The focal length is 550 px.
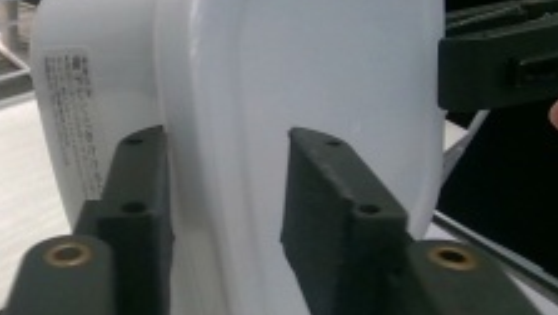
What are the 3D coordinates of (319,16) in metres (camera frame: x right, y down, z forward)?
(0.011, -0.042, 0.168)

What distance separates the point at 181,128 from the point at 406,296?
0.254ft

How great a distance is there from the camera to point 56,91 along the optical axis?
0.16m

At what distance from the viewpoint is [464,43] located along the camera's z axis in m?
0.19

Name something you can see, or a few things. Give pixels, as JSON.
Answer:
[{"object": "container", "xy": [289, 76]}]

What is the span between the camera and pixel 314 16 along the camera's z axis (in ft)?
0.54

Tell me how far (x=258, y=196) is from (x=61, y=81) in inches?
2.73

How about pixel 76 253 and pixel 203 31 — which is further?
pixel 203 31

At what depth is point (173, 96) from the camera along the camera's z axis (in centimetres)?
13.5

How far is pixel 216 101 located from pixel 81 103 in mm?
48

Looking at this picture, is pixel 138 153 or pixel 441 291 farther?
pixel 138 153

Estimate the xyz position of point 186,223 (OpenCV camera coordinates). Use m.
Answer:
(-0.026, 0.018, 0.147)

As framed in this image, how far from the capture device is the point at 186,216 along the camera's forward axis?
5.74 inches

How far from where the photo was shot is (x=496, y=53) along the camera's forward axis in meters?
0.19

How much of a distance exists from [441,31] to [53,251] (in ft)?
0.57

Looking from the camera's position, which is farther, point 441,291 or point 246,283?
point 246,283

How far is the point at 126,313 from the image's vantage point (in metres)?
0.08

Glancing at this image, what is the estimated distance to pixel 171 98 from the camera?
0.14 m
